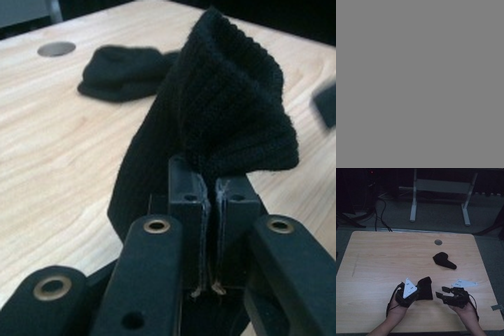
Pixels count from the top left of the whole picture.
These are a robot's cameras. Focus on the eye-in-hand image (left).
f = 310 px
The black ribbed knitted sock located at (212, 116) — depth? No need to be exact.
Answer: Approximately 0.09 m.
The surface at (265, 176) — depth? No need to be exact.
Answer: Approximately 0.23 m.
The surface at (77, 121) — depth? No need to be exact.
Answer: Approximately 0.29 m.
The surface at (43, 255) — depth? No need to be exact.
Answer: Approximately 0.19 m.
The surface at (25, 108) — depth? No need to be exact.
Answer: Approximately 0.31 m.
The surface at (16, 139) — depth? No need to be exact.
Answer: Approximately 0.27 m.
